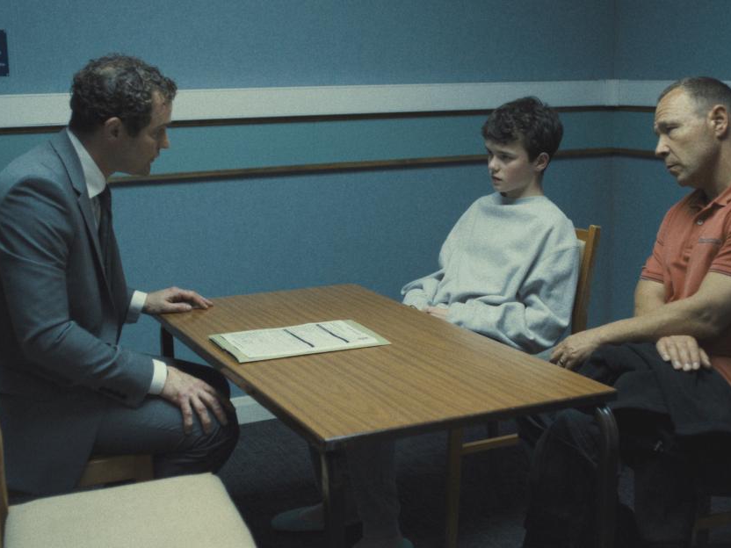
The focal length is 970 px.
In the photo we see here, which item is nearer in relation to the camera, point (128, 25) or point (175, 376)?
point (175, 376)

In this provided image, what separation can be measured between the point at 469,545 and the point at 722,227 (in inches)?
44.5

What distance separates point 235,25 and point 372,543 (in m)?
1.88

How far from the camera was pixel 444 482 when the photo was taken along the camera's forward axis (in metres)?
3.15

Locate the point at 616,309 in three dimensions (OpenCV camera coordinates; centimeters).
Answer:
(113, 16, 434)

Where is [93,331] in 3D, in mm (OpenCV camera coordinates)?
(-612, 130, 2224)

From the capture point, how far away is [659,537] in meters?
2.04

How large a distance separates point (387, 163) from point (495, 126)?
1.09 m

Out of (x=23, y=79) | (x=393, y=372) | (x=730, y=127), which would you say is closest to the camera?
(x=393, y=372)

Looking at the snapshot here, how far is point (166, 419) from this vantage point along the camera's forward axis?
2.16m

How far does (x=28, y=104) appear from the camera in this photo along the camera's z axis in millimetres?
3217

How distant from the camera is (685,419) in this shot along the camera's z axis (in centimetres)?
200

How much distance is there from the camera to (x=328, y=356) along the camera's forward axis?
2089 millimetres

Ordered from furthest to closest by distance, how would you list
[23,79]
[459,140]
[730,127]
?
[459,140], [23,79], [730,127]

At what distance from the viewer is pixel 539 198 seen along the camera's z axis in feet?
8.96

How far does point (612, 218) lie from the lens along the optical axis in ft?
14.1

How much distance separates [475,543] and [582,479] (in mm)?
699

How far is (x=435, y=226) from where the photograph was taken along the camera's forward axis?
3.93 m

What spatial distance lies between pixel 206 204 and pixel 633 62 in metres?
1.91

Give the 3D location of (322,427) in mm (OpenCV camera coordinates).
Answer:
(-74, 261, 1661)

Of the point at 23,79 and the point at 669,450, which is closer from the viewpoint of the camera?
the point at 669,450

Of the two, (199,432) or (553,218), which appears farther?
(553,218)

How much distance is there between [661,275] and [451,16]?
5.53 ft
